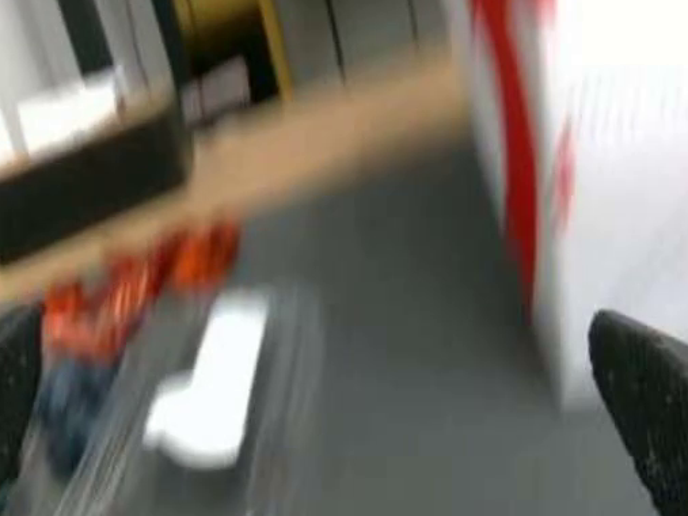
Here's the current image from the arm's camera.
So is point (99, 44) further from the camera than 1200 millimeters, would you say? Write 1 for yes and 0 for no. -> 0
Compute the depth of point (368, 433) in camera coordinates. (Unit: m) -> 0.33 meters
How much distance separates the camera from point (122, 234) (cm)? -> 67 centimeters
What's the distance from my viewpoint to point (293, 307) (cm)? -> 45 centimeters
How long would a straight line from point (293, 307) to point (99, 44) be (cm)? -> 63 centimeters
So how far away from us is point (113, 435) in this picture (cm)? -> 39 centimeters
